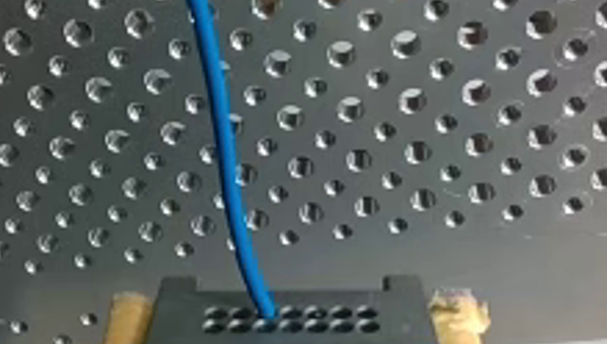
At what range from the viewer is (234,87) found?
0.268 metres

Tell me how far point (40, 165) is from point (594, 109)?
0.186 metres

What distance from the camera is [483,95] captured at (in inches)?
10.61

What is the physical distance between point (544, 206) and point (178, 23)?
0.139 m

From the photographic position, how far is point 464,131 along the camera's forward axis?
275 millimetres

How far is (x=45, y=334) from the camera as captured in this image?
336 mm

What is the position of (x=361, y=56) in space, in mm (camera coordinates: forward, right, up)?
(261, 18, 36)

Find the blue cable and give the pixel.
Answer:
[220, 101]

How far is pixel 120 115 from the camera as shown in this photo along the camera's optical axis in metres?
0.275

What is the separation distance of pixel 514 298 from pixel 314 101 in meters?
0.114

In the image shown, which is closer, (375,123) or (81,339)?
(375,123)

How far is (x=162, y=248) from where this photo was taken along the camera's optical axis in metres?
0.307

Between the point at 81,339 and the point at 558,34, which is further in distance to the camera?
the point at 81,339

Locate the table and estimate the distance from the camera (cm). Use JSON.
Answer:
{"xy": [594, 56], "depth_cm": 25.9}

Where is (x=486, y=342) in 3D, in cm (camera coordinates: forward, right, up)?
(33.1, 7.3, -6.8)

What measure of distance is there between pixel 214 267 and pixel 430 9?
12.5 centimetres

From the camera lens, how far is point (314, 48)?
0.260m

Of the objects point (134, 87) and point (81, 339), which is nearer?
point (134, 87)

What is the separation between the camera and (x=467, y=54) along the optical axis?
0.851ft
